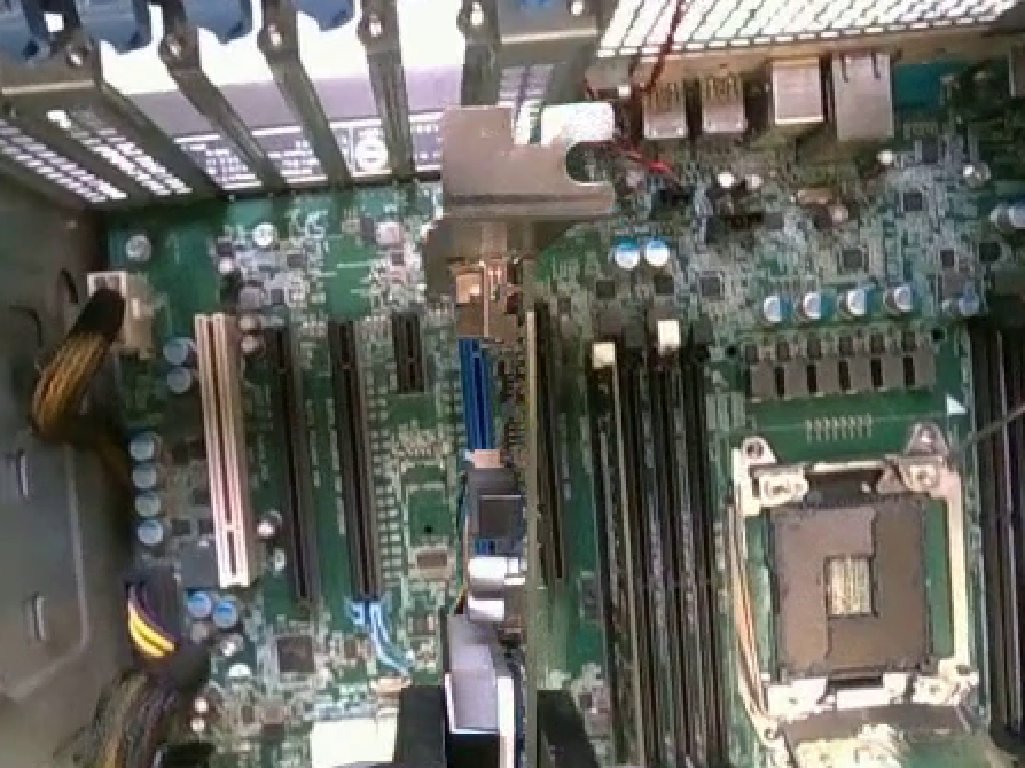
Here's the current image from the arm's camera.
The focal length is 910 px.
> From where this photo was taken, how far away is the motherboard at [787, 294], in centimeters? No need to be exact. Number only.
29
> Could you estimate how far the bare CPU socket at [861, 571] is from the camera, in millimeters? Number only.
291
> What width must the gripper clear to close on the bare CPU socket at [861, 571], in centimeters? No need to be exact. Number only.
5
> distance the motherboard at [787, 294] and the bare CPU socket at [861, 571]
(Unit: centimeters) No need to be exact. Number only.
9
